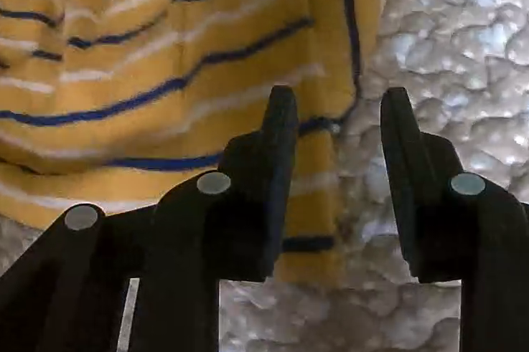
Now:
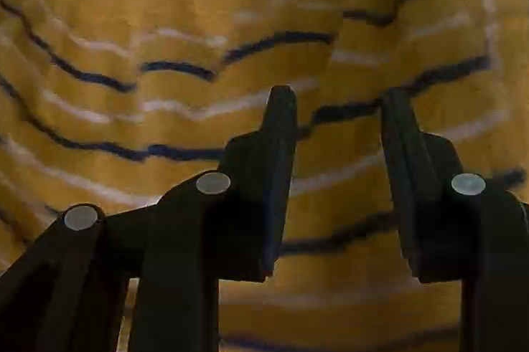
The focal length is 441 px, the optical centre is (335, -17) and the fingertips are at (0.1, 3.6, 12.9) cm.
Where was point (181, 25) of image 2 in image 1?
out of view
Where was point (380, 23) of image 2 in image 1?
out of view
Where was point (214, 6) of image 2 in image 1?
out of view
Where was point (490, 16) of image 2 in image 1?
out of view
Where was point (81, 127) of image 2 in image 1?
[19, 51]
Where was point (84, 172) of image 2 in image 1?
[18, 75]
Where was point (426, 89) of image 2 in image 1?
out of view
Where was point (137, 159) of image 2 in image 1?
[59, 59]
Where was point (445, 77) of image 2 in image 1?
out of view
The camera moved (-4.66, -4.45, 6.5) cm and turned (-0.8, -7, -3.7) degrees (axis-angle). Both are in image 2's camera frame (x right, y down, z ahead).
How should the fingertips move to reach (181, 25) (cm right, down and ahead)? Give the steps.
Same point in image 1: out of view, so can't triangulate
Depth ~ 20.0 cm
Right of the camera ~ -7.3 cm
Down from the camera ~ 2.0 cm
Offset = (right, down, depth) - fingertips = (-7.3, 2.0, 20.0) - (0.1, 3.6, 12.9) = (-7.4, -1.6, 7.1) cm
Would the fingertips close on that exact spot? no
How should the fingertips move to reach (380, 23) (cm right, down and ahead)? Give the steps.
Same point in image 1: out of view, so can't triangulate
Depth ~ 17.1 cm
Right of the camera = (x - centre x) * depth / focal length = (380 - 335) * 17.1 / 441 = 1.7 cm
Down from the camera = (y - centre y) * depth / focal length = (23 - (-17)) * 17.1 / 441 = 1.6 cm
Offset = (right, down, depth) - fingertips = (1.7, 1.6, 17.1) - (0.1, 3.6, 12.9) = (1.6, -2.0, 4.2) cm
Would the fingertips close on that exact spot? no
